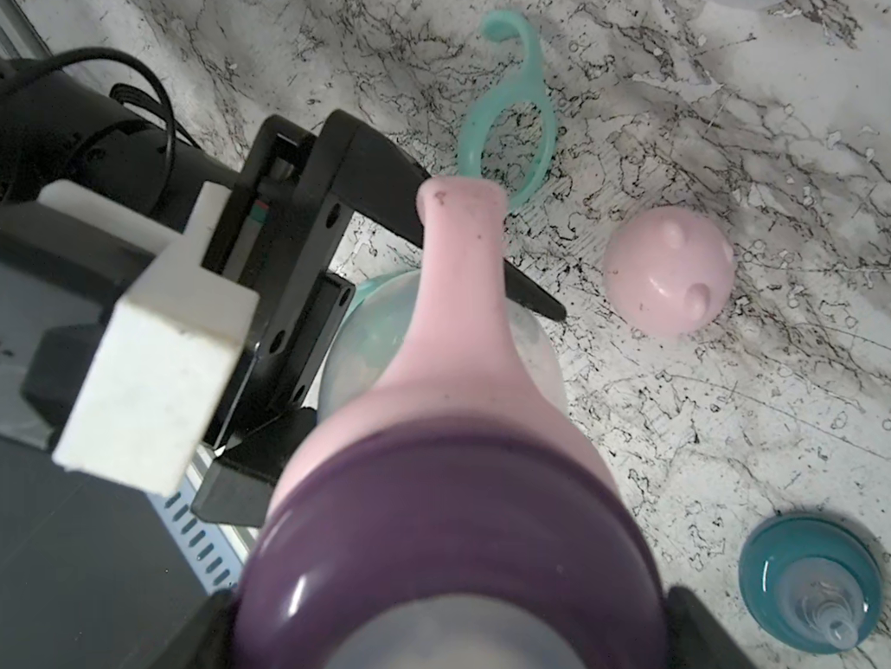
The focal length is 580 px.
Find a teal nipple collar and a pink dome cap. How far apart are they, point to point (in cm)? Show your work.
Teal nipple collar: pixel (811, 582), depth: about 29.5 cm
Pink dome cap: pixel (666, 273), depth: about 28.7 cm
Difference across the image: about 16.5 cm
Depth difference = 29.5 - 28.7 = 0.8 cm
Distance = sqrt(difference across the image^2 + depth difference^2) = sqrt(16.5^2 + 0.8^2) = 16.5 cm
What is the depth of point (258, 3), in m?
0.402
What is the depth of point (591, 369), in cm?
34.8
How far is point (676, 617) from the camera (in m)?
0.080
